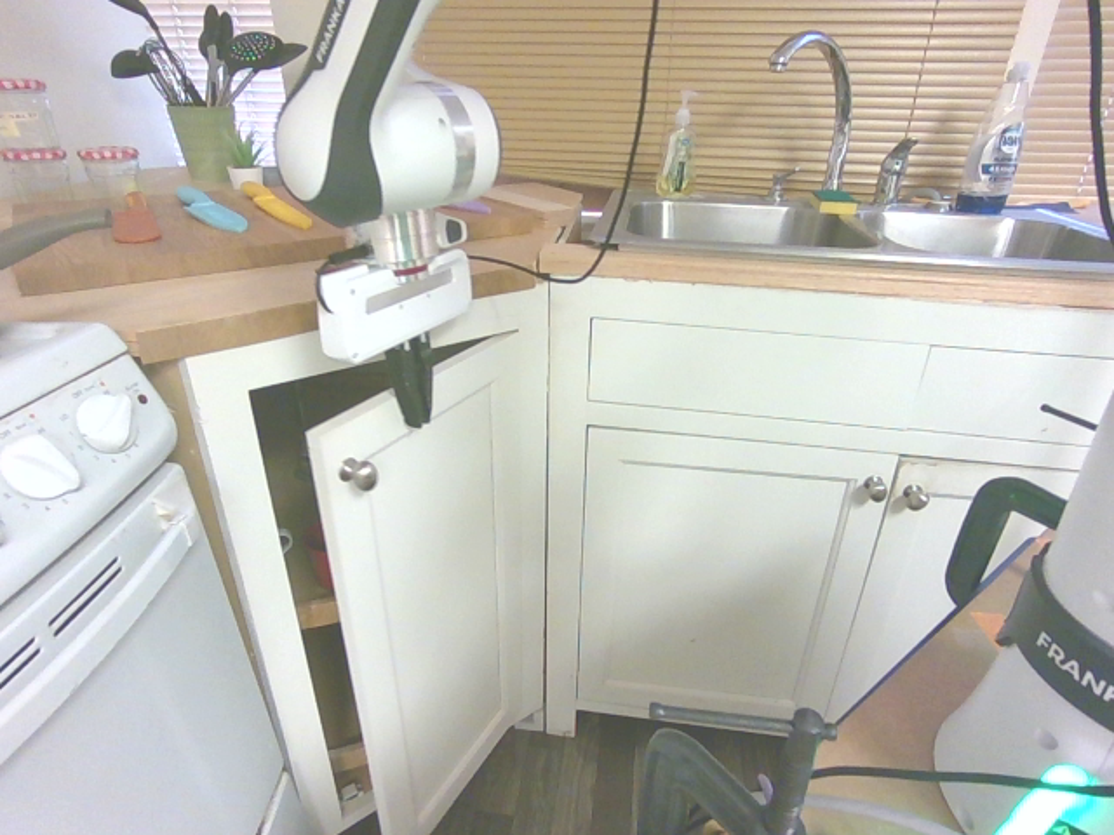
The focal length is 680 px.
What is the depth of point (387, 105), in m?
0.447
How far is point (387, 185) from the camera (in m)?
0.486
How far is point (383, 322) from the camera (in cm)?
62.6
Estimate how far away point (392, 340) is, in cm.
64.0
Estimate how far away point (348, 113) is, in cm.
43.9
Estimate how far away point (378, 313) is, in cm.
61.9
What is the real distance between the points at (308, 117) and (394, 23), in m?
0.094
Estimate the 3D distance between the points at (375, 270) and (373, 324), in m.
0.048
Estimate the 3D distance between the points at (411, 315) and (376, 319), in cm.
4.9
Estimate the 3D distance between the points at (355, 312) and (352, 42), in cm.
22.9
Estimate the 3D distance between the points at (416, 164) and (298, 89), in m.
0.090
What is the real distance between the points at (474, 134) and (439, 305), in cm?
20.8
